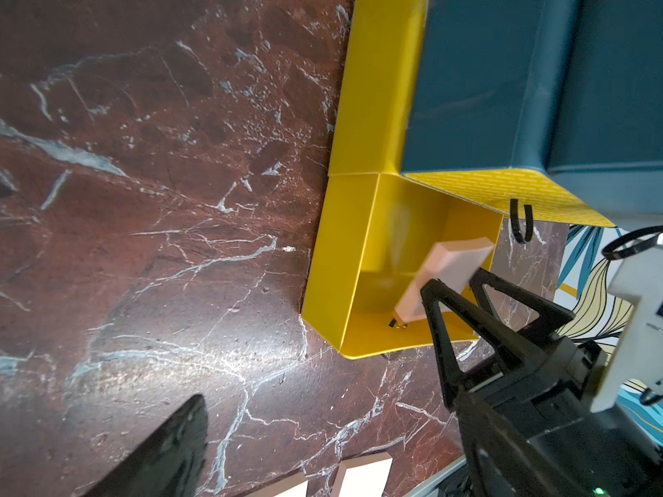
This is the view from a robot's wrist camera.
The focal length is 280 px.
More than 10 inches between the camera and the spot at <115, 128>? No
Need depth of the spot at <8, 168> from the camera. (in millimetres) Around 129 millimetres.
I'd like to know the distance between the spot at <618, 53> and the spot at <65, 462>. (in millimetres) Straight line: 311 millimetres.
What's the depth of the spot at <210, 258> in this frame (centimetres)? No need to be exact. About 19 centimetres.
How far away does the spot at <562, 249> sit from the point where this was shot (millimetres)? It's roughly 626 millimetres from the lens.
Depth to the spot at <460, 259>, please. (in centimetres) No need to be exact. 22 centimetres or so.
